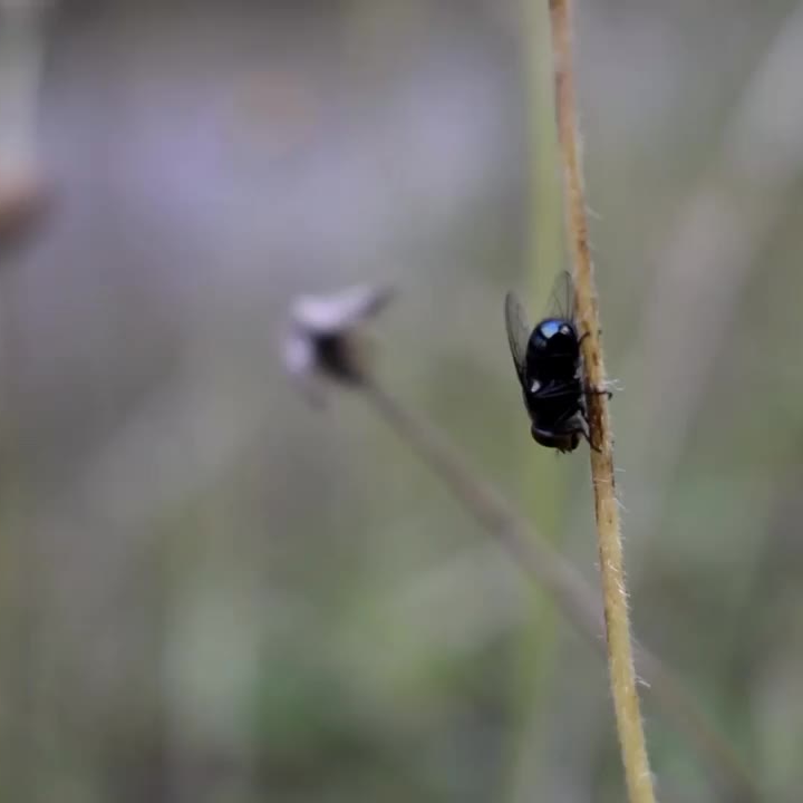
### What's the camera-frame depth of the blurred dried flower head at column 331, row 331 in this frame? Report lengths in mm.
87 mm

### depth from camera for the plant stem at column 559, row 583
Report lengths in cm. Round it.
9 cm

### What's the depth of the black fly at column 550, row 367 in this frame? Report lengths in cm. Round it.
9 cm

